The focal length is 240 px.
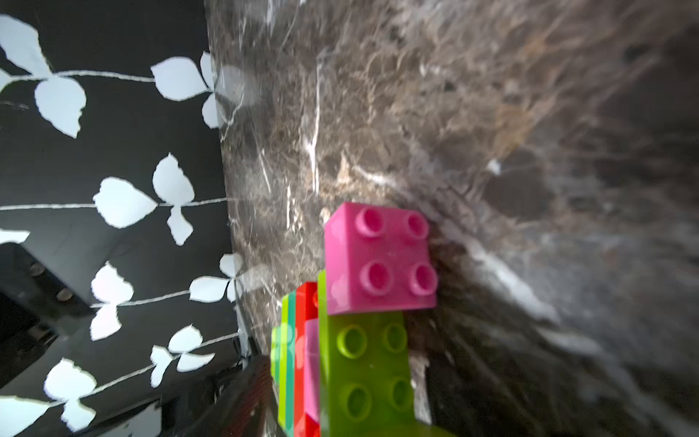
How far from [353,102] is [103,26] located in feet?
1.997

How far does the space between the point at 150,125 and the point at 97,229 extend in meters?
0.232

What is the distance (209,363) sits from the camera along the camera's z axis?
730mm

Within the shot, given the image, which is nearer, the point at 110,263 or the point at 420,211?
the point at 420,211

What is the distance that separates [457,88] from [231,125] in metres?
0.405

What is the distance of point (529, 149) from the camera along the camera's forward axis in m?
0.061

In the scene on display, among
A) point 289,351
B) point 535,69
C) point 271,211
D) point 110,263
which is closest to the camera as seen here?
point 535,69

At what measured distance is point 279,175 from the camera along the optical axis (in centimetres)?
22.7

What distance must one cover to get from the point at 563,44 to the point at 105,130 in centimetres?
68.3

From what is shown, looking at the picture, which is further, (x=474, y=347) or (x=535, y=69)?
(x=474, y=347)

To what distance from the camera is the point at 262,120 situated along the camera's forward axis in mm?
247

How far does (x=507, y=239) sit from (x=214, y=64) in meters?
0.569

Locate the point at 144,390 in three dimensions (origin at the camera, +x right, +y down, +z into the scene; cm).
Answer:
(-54.2, 41.5, 65.5)

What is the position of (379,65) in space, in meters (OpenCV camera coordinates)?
(0.013, -0.061, 0.100)

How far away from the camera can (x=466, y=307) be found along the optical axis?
0.082m

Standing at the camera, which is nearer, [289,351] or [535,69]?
[535,69]

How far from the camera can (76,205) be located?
1.589ft

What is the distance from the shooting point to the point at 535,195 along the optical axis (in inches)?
2.40

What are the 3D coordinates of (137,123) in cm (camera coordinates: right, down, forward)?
(-42.7, -19.3, 49.9)

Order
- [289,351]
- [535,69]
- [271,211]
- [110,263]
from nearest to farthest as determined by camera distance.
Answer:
[535,69], [289,351], [271,211], [110,263]

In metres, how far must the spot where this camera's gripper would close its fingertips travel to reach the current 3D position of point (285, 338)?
0.054

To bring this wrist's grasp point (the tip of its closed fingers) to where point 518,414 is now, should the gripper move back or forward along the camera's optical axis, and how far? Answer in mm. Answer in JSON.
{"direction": "back", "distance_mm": 23}

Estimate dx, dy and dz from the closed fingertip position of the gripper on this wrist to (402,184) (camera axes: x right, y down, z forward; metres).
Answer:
(0.022, -0.066, 0.003)

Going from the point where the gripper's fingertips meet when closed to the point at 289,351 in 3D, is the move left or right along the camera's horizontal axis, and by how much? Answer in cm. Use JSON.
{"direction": "left", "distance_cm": 3.1}

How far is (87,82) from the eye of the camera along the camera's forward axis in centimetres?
44.7

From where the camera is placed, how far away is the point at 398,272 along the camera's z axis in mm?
76

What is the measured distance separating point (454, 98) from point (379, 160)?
0.126 ft
